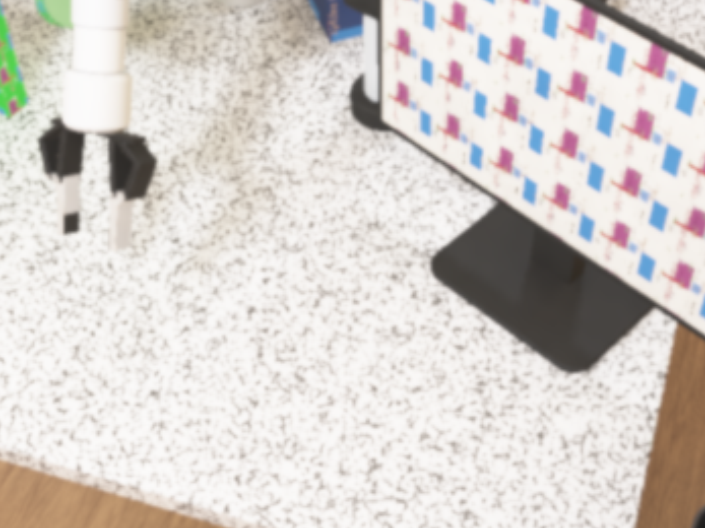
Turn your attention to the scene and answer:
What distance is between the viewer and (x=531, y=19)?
3.810 feet

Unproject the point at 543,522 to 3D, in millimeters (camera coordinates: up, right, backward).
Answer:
(-245, 181, -1202)

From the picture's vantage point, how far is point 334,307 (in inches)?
54.14

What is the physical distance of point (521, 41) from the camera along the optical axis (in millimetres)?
1190

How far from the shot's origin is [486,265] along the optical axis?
4.584 feet

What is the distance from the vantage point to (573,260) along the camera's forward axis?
4.414 feet

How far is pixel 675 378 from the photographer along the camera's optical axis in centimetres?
214.9

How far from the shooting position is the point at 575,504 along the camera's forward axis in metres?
1.213

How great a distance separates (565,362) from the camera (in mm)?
1309

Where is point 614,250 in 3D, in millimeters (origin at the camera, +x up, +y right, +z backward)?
(13, 263, -1266)
